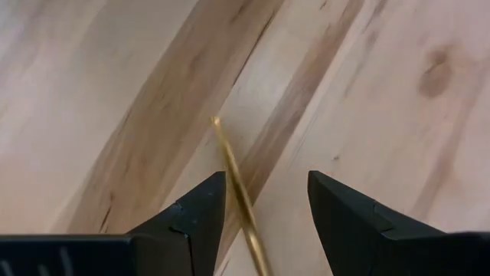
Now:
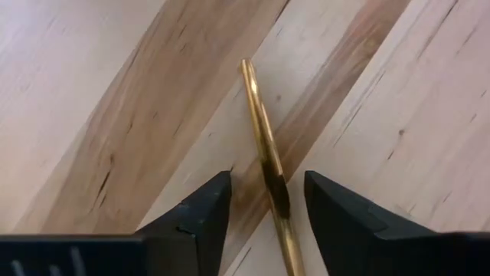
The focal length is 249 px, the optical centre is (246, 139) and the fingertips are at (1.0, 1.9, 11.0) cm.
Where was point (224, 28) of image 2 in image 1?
[196, 90]
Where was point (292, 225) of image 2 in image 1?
[261, 242]
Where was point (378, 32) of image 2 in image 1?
[310, 87]
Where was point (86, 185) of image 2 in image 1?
[91, 218]
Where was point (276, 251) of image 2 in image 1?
[249, 265]
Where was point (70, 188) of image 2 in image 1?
[78, 222]
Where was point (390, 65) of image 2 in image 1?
[322, 109]
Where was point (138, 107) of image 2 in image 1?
[132, 155]
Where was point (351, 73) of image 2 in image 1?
[293, 117]
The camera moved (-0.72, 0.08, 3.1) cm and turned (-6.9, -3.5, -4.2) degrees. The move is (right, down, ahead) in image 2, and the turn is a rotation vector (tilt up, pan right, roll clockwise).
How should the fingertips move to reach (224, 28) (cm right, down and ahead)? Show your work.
In image 1: (196, 90)
Lens distortion: small
Without the rotation = (196, 90) rotated by (6.9, 3.5, 4.2) degrees = (215, 56)
Disparity in y = 56 - 28 = 28 px
Pixels from centre = 56 - 139 = -83 px
Depth = (focal length × move down - pixels from centre × move ahead) / disparity = (249 × 0.08 - (-83) × 3.1) / 28 = (19.92 - (-257.3)) / 28 = 277.22 / 28 = 9.9 cm
Right of the camera = (x - centre x) × depth / focal length = (224 - 246) × 9.9 / 249 = -0.9 cm
Down from the camera = (y - centre y) × depth / focal length = (28 - 139) × 9.9 / 249 = -4.4 cm
Offset = (right, down, depth) - fingertips = (-0.9, -4.4, 9.9) - (1.0, 1.9, 11.0) = (-1.9, -6.3, -1.1) cm
Would closing now pinch that exact spot? no
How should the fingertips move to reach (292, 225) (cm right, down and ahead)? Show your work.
In image 1: (261, 242)
Lens distortion: small
Without the rotation = (261, 242) rotated by (6.9, 3.5, 4.2) degrees = (269, 210)
Disparity in x = 269 - 292 = -23 px
Pixels from centre = 269 - 246 = 23 px
Depth = (focal length × move right - pixels from centre × move ahead) / disparity = (249 × (-0.72) - 23 × 3.1) / (-23) = (-179.28 - 71.3) / (-23) = -250.58 / (-23) = 10.9 cm
Right of the camera = (x - centre x) × depth / focal length = (292 - 246) × 10.9 / 249 = 2.0 cm
Down from the camera = (y - centre y) × depth / focal length = (225 - 139) × 10.9 / 249 = 3.8 cm
Offset = (right, down, depth) - fingertips = (2.0, 3.8, 10.9) - (1.0, 1.9, 11.0) = (1.0, 1.9, -0.1) cm
Would closing now pinch that exact spot? maybe
